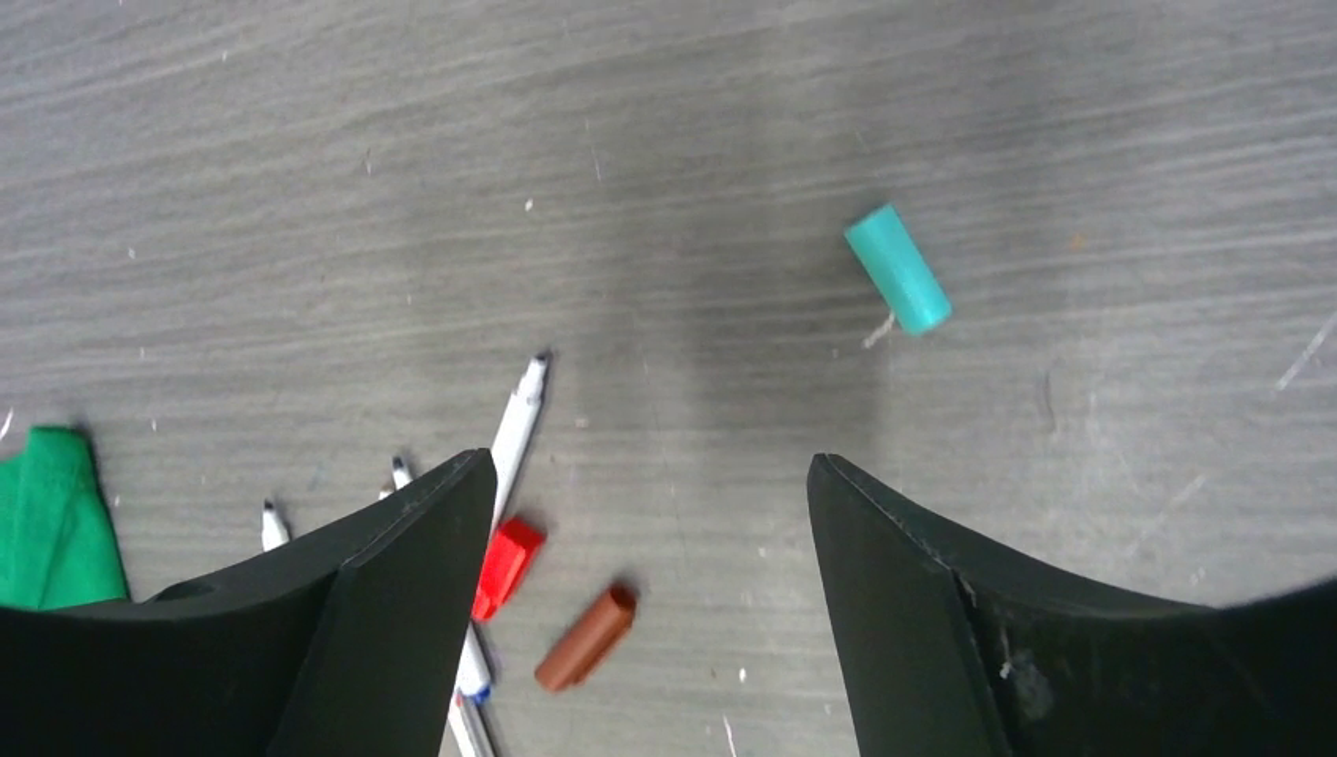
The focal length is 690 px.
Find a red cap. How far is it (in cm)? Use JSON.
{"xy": [517, 540], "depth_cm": 20.7}
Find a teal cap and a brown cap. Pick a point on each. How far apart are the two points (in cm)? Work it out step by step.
Teal cap: at (878, 240), depth ≈ 15.9 cm
Brown cap: at (601, 626), depth ≈ 20.5 cm
Gap in the image plane ≈ 12.7 cm
Depth gap = 20.5 - 15.9 = 4.6 cm
Straight-line distance = √(gap in the image plane² + depth gap²) = √(12.7² + 4.6²) = 13.5 cm
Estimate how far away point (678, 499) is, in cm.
19.9
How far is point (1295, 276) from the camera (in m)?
0.147
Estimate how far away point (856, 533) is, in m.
0.116
